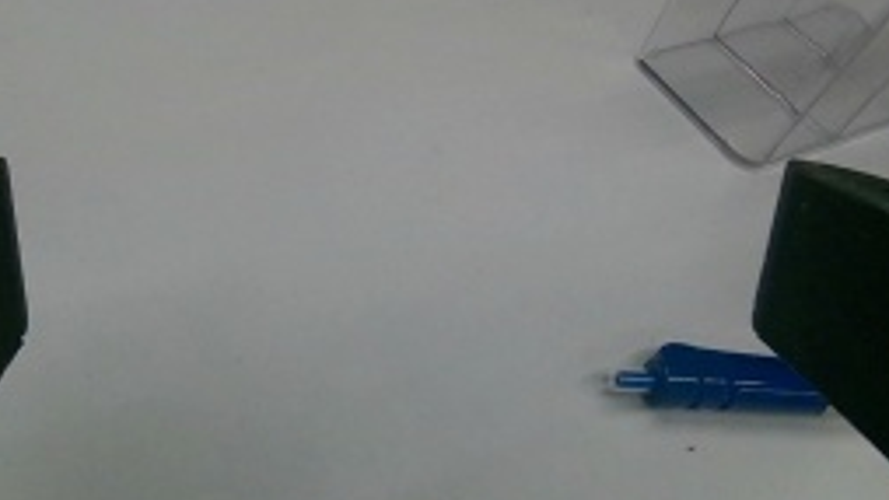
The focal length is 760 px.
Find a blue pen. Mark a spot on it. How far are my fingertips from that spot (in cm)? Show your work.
Where the fingertips would meet: pixel (405, 229), depth ≈ 11.4 cm
Blue pen: pixel (691, 379), depth ≈ 18.4 cm
Forward = object depth - fingertip depth = 18.4 - 11.4 = 7.0 cm
Right of the fingertips ≈ 7.6 cm
Down from the fingertips ≈ 4.1 cm
Total distance = sqrt(forward^2 + right^2 + down^2) = sqrt(7.0^2 + 7.6^2 + 4.1^2) = 11.1 cm
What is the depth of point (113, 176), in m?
0.21
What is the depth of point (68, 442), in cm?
16.1
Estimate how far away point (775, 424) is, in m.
0.19
